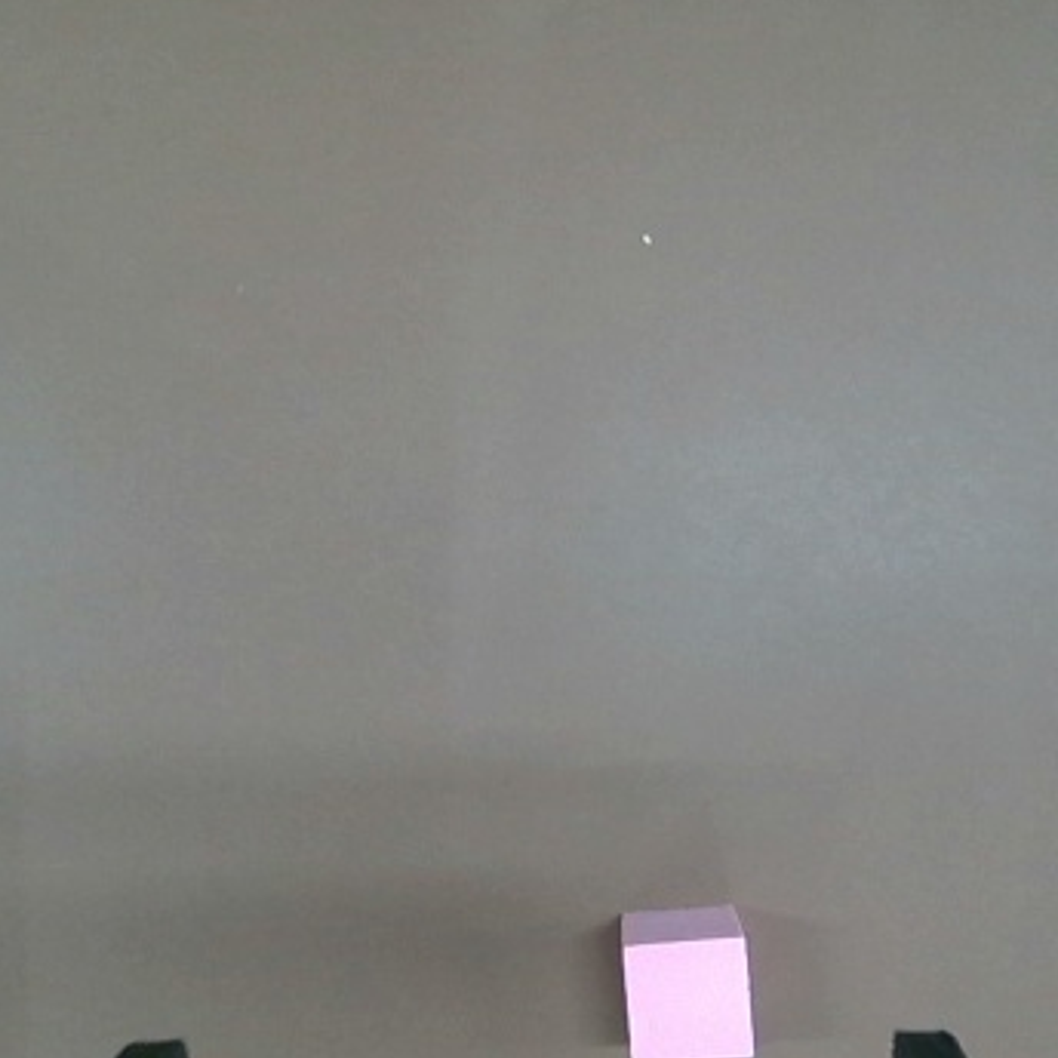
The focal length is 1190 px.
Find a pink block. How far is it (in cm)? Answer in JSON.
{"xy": [687, 973], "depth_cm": 58.2}
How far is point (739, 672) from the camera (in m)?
0.635
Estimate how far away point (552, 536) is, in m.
0.635
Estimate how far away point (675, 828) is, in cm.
63.7
